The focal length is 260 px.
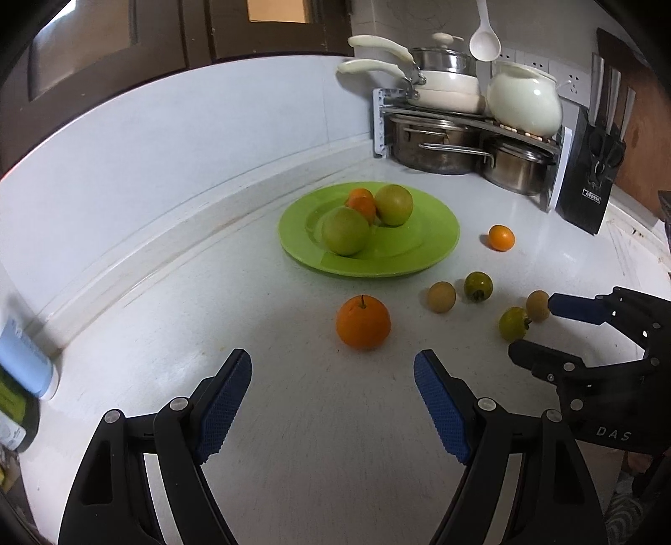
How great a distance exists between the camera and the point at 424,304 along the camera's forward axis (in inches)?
8.67

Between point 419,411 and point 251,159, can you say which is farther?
point 251,159

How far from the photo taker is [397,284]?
0.792 feet

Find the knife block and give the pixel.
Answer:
(591, 196)

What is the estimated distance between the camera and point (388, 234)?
29.8 centimetres

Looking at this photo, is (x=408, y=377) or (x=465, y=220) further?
(x=465, y=220)

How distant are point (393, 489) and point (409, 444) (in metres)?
0.03

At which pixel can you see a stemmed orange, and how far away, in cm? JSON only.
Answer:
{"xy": [363, 322], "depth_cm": 17.5}

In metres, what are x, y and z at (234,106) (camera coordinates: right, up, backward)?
(-0.141, 0.255, -0.285)

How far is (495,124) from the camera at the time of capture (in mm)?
327

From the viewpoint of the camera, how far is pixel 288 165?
0.40 meters

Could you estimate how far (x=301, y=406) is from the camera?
16.4 cm

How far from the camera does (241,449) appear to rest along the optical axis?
0.14 meters

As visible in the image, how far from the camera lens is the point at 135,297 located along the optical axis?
0.26 meters

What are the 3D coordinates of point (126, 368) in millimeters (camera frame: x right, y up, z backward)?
(-206, -84, -187)

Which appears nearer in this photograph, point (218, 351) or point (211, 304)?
point (218, 351)

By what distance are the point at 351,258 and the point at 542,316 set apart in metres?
0.20

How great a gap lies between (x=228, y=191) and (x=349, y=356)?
0.30 m

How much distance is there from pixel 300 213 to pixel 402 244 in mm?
137
